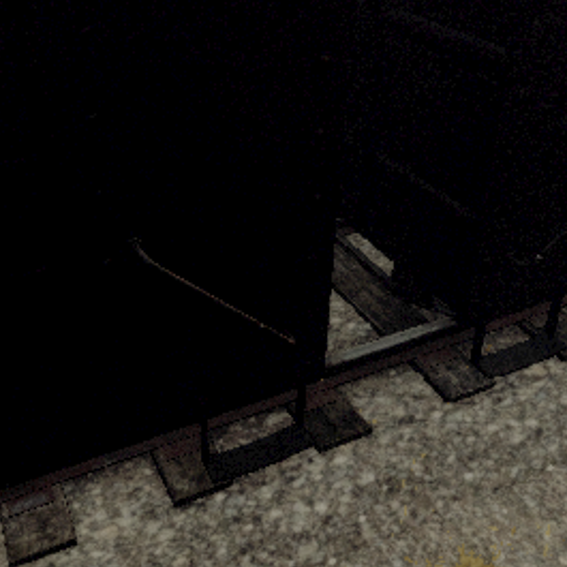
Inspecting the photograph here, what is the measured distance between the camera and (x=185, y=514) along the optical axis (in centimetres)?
456

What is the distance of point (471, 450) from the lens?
17.2 ft

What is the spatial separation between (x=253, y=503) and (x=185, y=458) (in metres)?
0.50

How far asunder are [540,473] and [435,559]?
102cm

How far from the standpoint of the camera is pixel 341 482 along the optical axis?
4.90 metres

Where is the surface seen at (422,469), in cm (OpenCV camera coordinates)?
(79, 111, 509)

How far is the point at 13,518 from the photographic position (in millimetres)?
4320

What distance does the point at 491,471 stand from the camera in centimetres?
521

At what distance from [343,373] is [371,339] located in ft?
1.80

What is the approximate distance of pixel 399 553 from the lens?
4.75 meters

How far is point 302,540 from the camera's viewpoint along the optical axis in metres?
4.64

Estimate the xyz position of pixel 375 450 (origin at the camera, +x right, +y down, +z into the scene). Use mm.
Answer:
(506, 1022, 5100)

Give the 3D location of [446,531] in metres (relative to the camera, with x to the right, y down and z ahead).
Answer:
(0.87, 1.41, 4.90)

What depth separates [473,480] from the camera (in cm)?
515

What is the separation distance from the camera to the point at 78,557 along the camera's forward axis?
4263 millimetres
